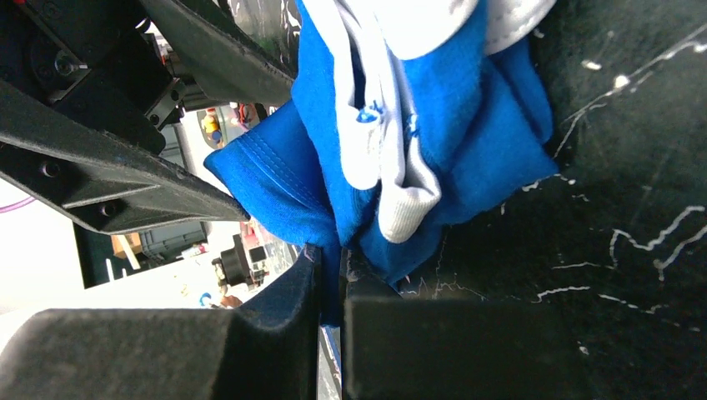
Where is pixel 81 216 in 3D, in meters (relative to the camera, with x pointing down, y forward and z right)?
(0.005, 0.158, -0.120)

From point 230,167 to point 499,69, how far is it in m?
0.108

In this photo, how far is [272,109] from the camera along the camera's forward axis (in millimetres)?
285

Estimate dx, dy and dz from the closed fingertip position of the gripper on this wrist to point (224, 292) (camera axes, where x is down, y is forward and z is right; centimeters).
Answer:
(23.7, 88.9, -36.5)

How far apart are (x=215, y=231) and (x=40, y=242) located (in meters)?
1.083

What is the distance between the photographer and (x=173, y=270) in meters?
1.822

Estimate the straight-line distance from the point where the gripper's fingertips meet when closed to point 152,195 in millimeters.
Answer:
82

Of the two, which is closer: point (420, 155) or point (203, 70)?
point (420, 155)

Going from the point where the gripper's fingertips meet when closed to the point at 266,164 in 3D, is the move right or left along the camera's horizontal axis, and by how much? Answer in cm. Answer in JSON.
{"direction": "left", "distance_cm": 2.7}

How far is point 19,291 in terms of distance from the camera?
2.074 meters

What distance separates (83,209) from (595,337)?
0.191m

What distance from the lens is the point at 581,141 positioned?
0.063 meters

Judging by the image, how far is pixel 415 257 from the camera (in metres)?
0.107

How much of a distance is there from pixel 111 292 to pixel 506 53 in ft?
7.327

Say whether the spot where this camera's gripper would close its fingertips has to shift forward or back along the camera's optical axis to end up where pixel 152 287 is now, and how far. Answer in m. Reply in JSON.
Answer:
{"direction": "forward", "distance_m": 1.651}

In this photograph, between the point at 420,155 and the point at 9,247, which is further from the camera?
the point at 9,247

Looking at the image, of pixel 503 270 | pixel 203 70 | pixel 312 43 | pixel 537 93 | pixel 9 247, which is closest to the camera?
pixel 537 93

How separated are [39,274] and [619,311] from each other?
2.835 m

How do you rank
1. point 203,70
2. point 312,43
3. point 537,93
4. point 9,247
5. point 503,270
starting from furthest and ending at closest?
point 9,247, point 203,70, point 312,43, point 503,270, point 537,93

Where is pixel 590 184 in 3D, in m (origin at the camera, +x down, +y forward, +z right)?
(-0.003, 0.063, 0.042)

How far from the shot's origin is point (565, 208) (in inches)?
2.72

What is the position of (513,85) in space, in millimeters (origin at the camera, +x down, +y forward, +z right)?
(-22, 67, 30)

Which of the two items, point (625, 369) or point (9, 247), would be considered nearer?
point (625, 369)

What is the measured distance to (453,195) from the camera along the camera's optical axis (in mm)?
82

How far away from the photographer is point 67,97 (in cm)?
15.4

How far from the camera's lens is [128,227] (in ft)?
0.546

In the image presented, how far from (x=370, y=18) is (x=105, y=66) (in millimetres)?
152
